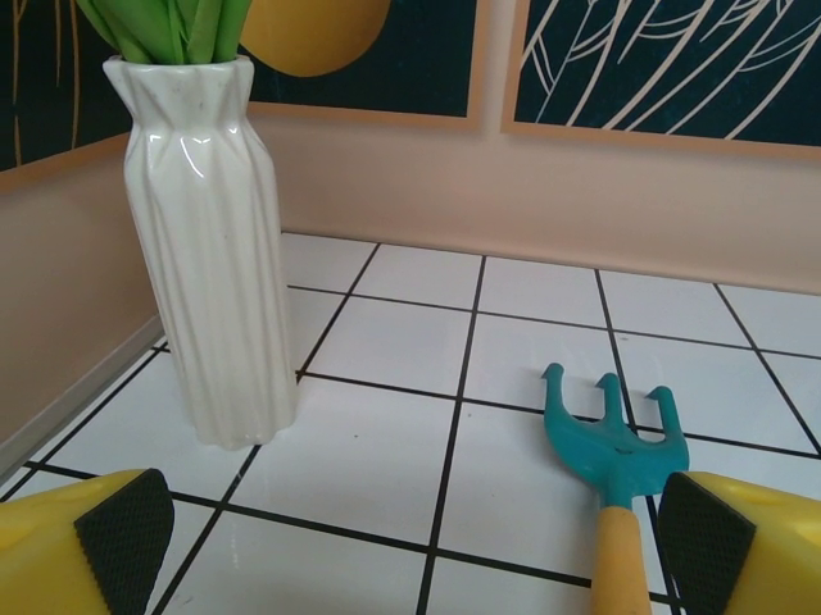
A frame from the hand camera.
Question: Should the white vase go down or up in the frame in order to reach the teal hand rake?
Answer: down

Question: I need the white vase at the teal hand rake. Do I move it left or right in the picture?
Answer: right

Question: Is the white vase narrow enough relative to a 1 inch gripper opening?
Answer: no

